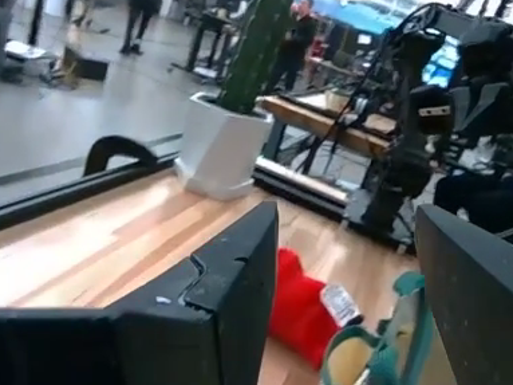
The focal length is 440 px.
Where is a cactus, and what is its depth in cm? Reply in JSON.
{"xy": [269, 10], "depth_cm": 65.2}
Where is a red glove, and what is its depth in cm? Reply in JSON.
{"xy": [304, 327], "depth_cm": 40.0}
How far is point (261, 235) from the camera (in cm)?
8.5
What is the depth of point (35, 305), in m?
0.364
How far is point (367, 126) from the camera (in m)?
1.905
